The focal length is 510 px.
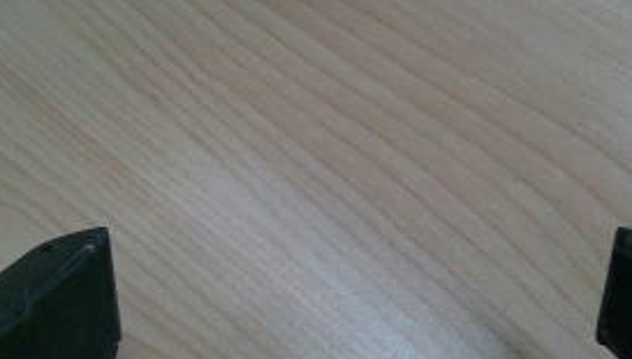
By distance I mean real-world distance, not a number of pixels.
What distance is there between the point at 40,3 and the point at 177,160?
0.300 ft

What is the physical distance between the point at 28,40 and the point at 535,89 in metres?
0.167

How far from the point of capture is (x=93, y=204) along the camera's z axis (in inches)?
5.32

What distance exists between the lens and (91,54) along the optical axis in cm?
16.8

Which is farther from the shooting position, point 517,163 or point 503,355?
point 517,163

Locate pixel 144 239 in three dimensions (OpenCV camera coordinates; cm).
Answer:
(-4.4, 1.6, 12.9)

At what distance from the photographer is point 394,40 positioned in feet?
0.564

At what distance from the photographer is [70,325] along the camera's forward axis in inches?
2.88

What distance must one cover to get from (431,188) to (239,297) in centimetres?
5.9

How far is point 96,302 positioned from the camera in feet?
0.262

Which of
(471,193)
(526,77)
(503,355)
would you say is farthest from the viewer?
(526,77)

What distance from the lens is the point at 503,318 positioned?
11.8cm

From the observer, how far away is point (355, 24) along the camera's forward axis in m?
0.176

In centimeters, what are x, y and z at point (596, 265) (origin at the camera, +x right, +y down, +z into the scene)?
(7.1, 2.2, 12.6)

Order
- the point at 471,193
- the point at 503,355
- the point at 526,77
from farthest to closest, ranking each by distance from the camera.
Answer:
1. the point at 526,77
2. the point at 471,193
3. the point at 503,355

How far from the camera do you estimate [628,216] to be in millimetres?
133

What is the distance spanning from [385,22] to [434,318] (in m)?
0.105

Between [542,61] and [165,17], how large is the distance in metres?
0.128

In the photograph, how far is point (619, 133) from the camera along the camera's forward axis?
14.9cm

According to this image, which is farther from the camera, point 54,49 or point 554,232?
point 54,49

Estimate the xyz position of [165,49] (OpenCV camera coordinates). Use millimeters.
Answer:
(-50, -43, 169)

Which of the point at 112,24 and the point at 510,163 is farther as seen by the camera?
the point at 112,24
